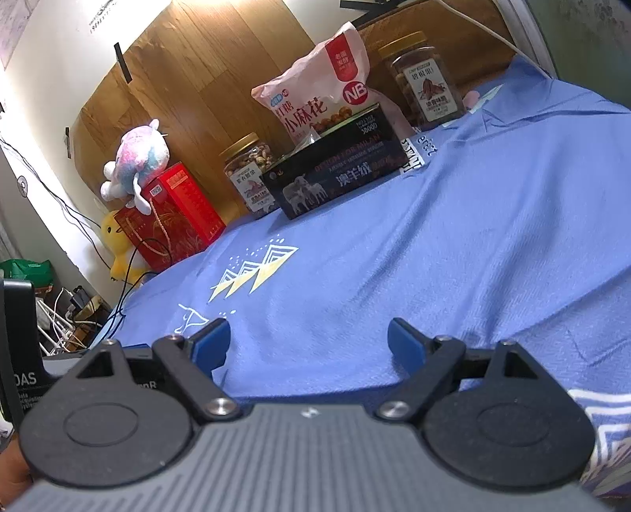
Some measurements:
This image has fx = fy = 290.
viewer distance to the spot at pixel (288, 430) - 4.9 cm
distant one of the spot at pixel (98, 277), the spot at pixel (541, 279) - The spot at pixel (98, 277)
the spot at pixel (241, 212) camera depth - 67.9 cm
